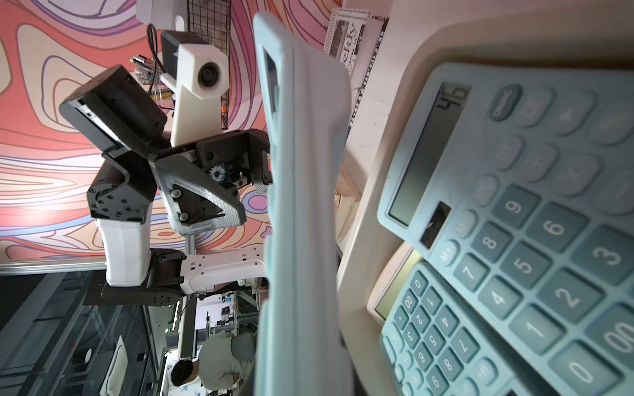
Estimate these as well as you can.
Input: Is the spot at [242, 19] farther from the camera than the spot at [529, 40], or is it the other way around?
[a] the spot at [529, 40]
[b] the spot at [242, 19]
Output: b
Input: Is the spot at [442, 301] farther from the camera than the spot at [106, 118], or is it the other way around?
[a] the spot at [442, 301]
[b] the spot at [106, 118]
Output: b
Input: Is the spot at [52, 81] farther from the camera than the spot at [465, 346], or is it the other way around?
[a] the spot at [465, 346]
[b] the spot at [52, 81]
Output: b
